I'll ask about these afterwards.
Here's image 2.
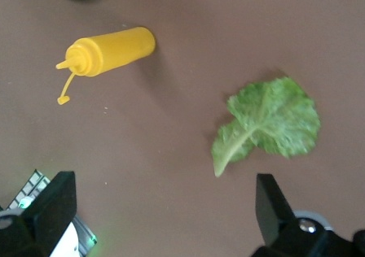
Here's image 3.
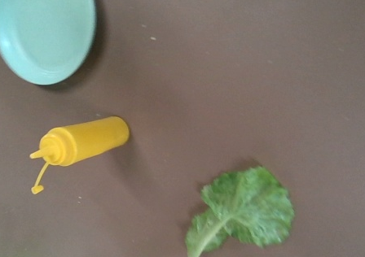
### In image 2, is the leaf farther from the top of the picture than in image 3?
no

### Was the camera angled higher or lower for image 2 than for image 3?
lower

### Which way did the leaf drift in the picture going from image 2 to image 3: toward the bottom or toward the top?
toward the bottom

